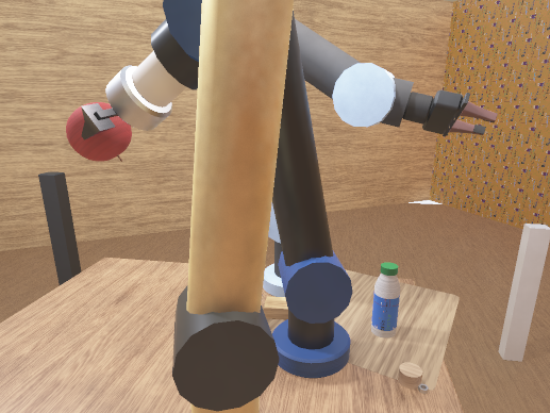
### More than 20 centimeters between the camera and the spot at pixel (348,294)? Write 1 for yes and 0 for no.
1

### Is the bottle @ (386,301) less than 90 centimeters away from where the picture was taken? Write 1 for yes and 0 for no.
1

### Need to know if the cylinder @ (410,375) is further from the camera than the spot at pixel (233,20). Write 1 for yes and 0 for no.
1

